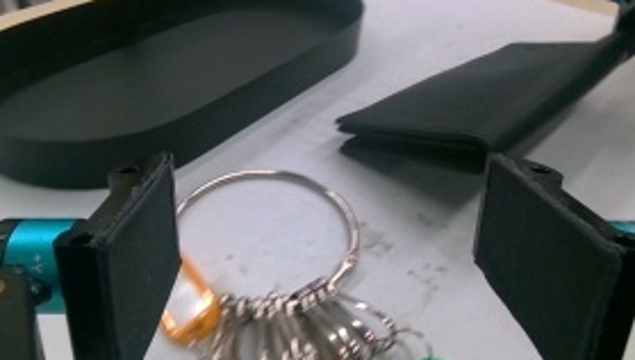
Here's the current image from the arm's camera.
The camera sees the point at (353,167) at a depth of 27.1cm.
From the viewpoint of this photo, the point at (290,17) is 42.7cm away.
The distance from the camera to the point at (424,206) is 25.2cm.
